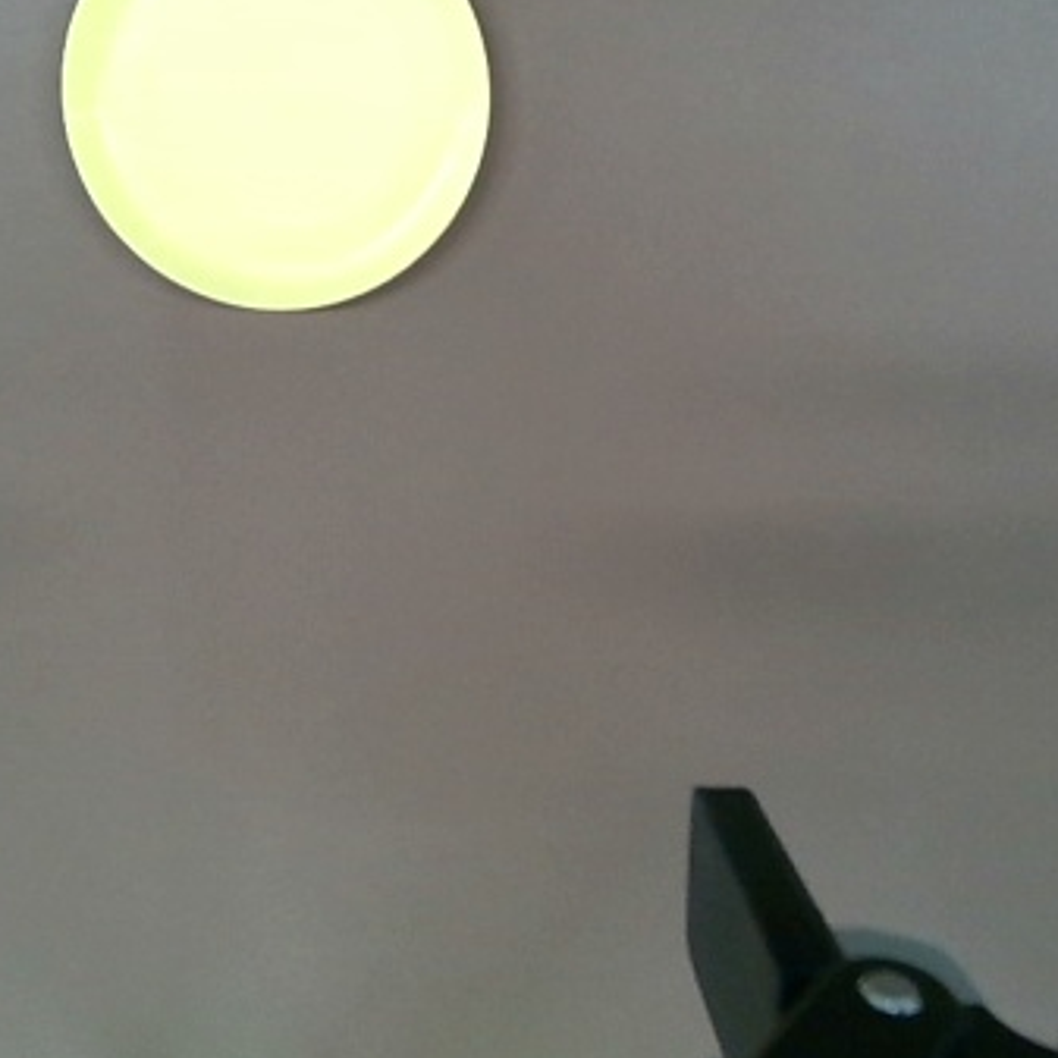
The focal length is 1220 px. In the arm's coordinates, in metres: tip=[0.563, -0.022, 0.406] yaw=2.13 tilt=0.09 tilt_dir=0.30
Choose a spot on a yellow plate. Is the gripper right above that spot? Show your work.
Yellow plate: at (274, 58)
Going straight down, the gripper lands at: (412, 328)
Error right in the image: about -0.059 m
Error up in the image: about 0.123 m
Image right, in the arm's axes = (cos(yaw), sin(yaw)) = (cos(2.13), sin(2.13)) = (-0.531, 0.848)
Image up, in the arm's axes = (-sin(yaw), cos(yaw)) = (-0.848, -0.531)
Move = error right * image right + error up * image up = -0.059 * (-0.531, 0.848) + 0.123 * (-0.848, -0.531) = (-0.073, -0.115) m
Goal = tip + move = (0.563, -0.022) + (-0.073, -0.115) = (0.490, -0.137) m
Distance to move = sqrt((-0.073)^2 + (-0.115)^2) = 0.136 m
Lined up (within 0.02 m)? 0.136 >= 0.02, so no
